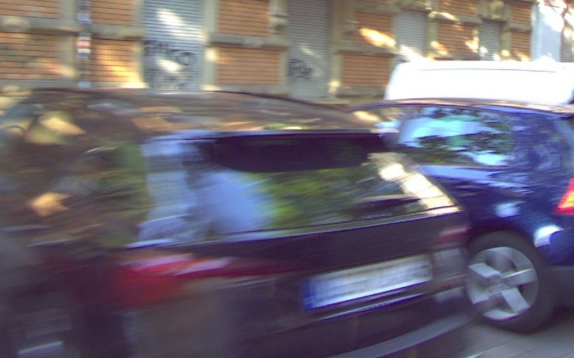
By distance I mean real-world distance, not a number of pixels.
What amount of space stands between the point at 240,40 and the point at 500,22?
7805 mm

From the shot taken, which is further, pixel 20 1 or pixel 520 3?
pixel 520 3

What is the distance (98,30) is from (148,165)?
7975 mm

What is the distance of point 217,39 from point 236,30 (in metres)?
0.47

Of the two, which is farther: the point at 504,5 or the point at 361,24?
the point at 504,5

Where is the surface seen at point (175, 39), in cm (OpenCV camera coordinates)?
(-181, -219, 1102)

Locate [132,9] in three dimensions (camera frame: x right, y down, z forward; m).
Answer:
(-2.35, -2.50, 10.28)

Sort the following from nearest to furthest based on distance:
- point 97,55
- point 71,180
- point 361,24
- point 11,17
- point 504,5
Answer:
point 71,180 → point 11,17 → point 97,55 → point 361,24 → point 504,5

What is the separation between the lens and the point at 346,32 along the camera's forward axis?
12.9 m

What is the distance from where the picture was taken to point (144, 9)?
34.7 feet

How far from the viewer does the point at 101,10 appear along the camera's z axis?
10.0 m

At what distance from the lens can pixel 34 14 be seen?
939cm

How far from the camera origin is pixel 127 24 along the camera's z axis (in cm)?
1025

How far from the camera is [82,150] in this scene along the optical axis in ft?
9.80

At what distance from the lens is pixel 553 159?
13.9 feet

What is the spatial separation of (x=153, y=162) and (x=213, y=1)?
9.03 metres

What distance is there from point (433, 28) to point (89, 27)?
7.74m

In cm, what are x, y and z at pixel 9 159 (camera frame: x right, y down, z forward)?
(-141, -10, 357)

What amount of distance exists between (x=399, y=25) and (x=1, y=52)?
804 centimetres

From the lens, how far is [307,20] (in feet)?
41.3

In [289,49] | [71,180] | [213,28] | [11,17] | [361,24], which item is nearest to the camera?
[71,180]

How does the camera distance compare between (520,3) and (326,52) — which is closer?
(326,52)

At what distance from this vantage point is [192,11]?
11090 mm
